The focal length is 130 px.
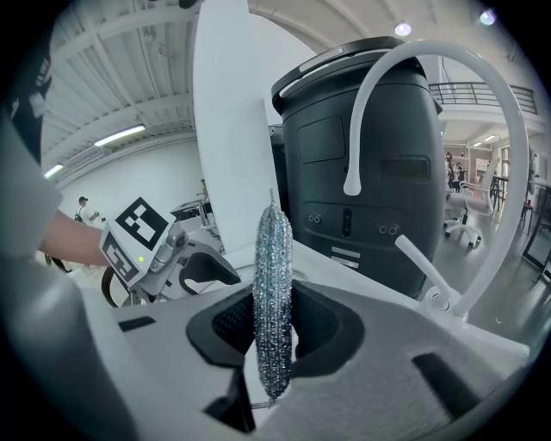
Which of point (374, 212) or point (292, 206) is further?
point (292, 206)

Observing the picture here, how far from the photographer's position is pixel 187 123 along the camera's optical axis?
2546 mm

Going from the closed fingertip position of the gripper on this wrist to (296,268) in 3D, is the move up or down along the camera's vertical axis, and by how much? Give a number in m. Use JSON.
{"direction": "down", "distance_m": 0.078}

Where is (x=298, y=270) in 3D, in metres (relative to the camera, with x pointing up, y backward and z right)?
(-0.133, -0.302, 0.051)

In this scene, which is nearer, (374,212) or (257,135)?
(374,212)

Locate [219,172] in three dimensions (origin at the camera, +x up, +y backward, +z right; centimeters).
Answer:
(13.2, -36.6, -17.6)

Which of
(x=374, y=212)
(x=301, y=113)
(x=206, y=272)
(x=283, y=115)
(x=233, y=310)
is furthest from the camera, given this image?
(x=283, y=115)

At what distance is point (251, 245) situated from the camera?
0.45 meters

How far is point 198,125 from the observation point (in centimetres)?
30.0

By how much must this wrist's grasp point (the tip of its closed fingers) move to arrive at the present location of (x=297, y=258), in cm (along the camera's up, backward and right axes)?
(-6.4, -23.2, 6.1)

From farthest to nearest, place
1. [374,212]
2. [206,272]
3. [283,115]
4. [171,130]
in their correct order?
[171,130]
[283,115]
[374,212]
[206,272]

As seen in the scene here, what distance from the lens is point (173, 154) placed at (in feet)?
9.19

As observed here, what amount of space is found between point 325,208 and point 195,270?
1.272 feet

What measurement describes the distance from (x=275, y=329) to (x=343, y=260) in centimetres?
41.4

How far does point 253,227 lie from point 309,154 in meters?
0.32

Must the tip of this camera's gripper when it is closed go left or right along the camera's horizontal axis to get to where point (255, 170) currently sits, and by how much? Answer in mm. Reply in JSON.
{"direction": "left", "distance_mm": 69}

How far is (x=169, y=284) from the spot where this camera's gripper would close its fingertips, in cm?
13.1

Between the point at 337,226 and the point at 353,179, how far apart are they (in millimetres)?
236

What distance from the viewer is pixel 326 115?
30.6 cm

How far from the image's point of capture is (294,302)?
0.09 m

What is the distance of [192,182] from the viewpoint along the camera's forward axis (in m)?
3.20

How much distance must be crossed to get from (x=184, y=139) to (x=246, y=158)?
13.165 feet

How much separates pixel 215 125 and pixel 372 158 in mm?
449

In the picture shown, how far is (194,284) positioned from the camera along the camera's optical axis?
28.6 cm

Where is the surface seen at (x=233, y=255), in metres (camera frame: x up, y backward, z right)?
(-0.129, -0.400, -0.143)

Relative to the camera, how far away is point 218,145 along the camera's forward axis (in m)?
0.34
